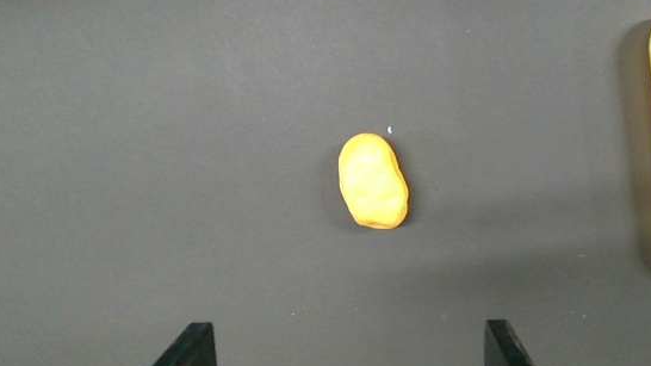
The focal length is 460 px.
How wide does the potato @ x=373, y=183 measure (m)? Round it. 0.06
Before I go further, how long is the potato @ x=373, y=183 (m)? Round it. 0.09
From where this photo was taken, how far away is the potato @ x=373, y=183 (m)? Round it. 0.42
